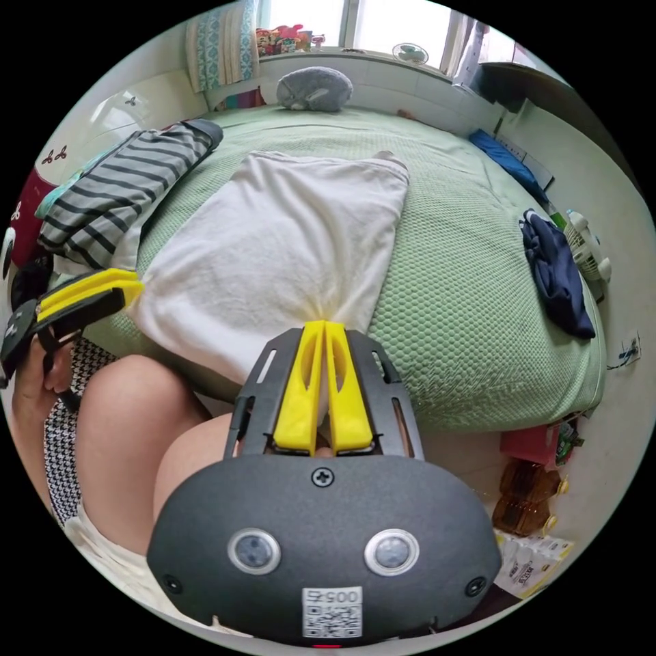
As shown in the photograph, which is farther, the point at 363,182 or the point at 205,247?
the point at 363,182

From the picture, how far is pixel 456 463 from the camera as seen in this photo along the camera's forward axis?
1.906 feet

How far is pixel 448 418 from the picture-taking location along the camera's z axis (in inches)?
7.63

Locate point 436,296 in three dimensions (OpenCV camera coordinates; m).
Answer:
(0.119, -0.039, 0.194)

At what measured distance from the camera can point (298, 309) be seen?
182 mm

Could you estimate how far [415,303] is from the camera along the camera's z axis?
0.19 m

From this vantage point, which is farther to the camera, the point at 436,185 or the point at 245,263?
the point at 436,185

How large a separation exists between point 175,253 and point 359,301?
0.848 ft

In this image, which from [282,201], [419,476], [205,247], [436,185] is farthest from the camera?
[436,185]

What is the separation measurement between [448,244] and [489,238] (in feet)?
0.39

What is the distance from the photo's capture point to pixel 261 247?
0.20 m

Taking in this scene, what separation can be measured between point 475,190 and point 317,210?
415 millimetres

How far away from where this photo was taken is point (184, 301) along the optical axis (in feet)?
0.60

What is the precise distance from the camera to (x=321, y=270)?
194 mm

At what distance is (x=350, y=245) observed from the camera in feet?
0.67

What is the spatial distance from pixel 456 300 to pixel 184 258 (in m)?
0.35

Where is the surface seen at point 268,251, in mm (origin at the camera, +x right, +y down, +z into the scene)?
(-72, -93, 202)

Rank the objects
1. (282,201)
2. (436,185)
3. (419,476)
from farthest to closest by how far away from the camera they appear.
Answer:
(436,185), (282,201), (419,476)

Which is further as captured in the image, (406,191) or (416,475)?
(406,191)

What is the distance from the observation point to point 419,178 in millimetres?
285

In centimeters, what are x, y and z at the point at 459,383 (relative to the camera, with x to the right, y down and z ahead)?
(14.2, 5.7, 17.9)

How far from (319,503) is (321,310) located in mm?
158

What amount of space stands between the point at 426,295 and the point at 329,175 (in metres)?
0.25
